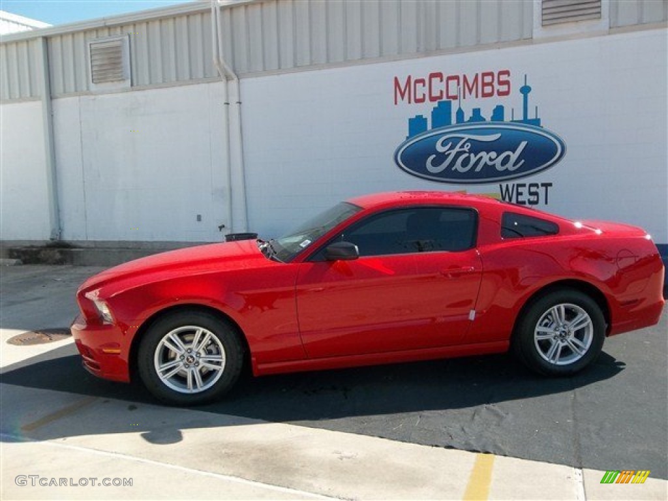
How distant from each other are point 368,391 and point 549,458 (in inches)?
58.3

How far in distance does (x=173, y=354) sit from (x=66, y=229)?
879 centimetres

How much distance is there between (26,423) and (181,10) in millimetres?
8274

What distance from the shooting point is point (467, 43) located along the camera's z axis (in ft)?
29.1

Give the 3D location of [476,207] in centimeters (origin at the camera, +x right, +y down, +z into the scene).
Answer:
(117, -36, 465)

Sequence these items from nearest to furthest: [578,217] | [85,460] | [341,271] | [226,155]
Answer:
[85,460] < [341,271] < [578,217] < [226,155]

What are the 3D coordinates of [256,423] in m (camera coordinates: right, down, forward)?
(-0.54, 1.22, 4.00)

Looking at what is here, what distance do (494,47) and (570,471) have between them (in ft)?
23.3

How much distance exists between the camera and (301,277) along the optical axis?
13.9 ft

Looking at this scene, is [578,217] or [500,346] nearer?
[500,346]

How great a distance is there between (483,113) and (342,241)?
17.9 feet

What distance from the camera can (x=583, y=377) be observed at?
464cm

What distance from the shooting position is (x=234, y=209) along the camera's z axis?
1048 cm

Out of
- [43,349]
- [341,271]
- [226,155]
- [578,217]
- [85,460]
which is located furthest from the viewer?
[226,155]

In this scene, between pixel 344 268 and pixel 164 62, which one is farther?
pixel 164 62

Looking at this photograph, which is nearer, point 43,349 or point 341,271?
point 341,271

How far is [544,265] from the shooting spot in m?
4.48

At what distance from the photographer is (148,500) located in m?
3.06

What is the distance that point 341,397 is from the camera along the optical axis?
4387mm

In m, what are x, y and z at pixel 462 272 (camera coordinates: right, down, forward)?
(1.00, 0.17, 4.39)

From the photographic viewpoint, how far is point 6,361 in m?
5.55

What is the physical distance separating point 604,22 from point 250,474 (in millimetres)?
8083

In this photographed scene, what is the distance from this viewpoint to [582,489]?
310cm
